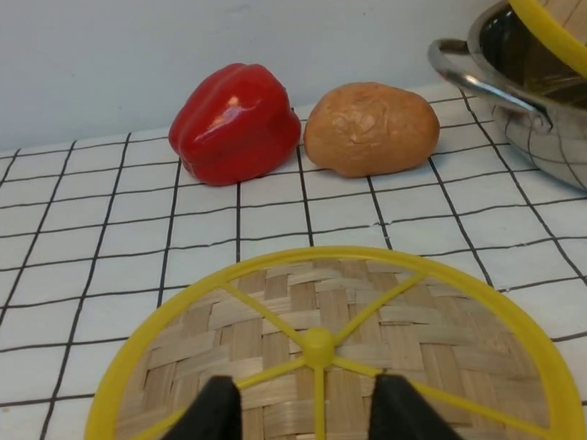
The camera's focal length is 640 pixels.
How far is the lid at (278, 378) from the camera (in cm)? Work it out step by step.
Physical size ~ 20.5 cm
Endpoints: (103, 378), (570, 378)
Apparent size = 570 - 103 = 467 px
Distance from the camera = focal length * physical size / apparent size = 640 * 20.5 / 467 = 28.1 cm
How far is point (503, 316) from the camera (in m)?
0.293
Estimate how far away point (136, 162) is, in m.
0.501
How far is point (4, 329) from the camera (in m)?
0.362
